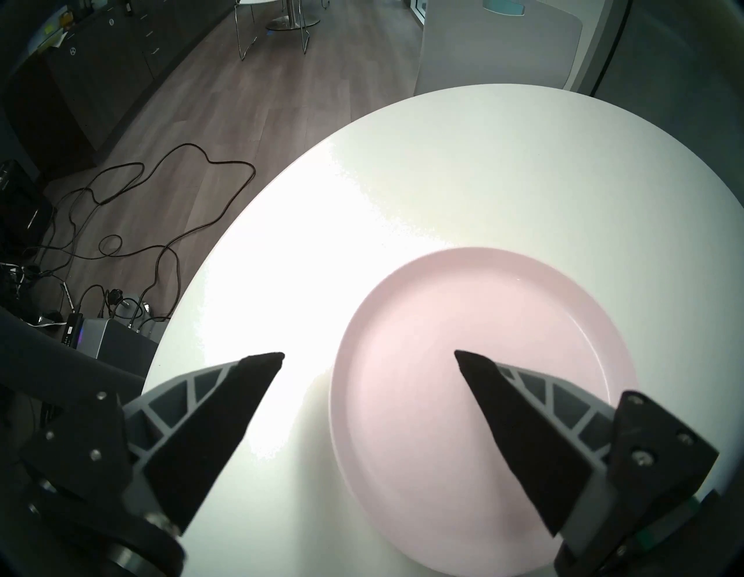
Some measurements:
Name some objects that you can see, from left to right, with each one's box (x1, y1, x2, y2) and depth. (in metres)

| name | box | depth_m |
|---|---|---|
| round metal table base | [266, 13, 320, 31] | 2.633 |
| pink plate | [330, 247, 637, 577] | 0.149 |
| grey chair | [414, 0, 582, 95] | 0.673 |

